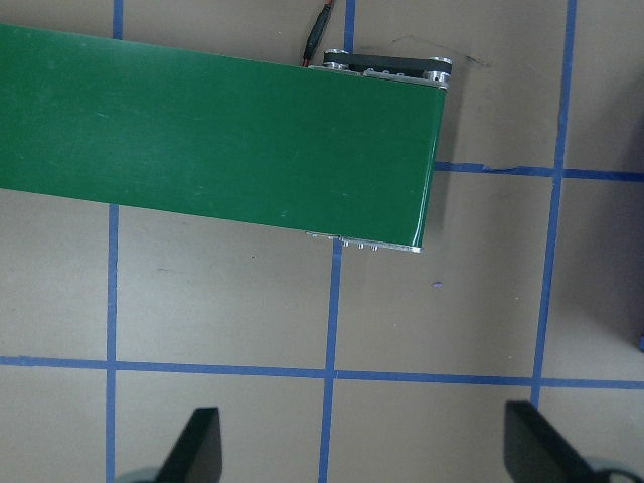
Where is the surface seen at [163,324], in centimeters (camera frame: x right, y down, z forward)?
(-18.3, 9.6, 51.7)

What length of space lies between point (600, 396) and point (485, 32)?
17.13 inches

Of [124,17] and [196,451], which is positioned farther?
[124,17]

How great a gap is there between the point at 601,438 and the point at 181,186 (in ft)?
1.81

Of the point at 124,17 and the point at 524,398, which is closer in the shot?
the point at 124,17

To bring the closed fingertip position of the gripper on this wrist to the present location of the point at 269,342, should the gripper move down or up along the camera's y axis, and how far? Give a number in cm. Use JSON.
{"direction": "down", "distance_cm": 5.7}

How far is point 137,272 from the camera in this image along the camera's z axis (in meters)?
0.51

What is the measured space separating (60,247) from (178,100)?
219 mm

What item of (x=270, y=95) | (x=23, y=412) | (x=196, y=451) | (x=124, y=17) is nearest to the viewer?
(x=196, y=451)

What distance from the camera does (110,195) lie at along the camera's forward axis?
0.43m

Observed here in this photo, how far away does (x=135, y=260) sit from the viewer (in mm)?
509

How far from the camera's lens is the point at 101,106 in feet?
1.40

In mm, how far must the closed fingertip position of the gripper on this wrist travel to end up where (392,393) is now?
397

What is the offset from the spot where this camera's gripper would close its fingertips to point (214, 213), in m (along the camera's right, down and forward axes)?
(-0.117, -0.083, 0.276)

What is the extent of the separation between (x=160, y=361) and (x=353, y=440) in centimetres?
23.8

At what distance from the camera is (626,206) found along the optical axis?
20.47 inches

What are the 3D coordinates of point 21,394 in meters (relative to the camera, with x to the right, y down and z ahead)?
(-0.345, 0.176, 0.520)

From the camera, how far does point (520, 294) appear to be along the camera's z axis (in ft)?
1.73

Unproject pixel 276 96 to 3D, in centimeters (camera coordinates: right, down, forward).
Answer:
(-4.8, -13.2, 43.1)

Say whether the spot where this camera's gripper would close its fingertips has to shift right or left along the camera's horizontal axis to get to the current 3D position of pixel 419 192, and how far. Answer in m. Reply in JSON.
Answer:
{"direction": "right", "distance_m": 0.075}

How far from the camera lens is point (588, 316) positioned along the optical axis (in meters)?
0.53

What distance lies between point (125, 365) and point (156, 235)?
0.15 m

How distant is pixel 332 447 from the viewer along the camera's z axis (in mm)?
538

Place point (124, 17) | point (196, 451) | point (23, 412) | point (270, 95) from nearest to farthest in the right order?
point (196, 451), point (270, 95), point (124, 17), point (23, 412)

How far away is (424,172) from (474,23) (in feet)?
0.62

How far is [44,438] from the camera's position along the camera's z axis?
0.53 m

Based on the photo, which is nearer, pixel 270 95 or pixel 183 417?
pixel 270 95
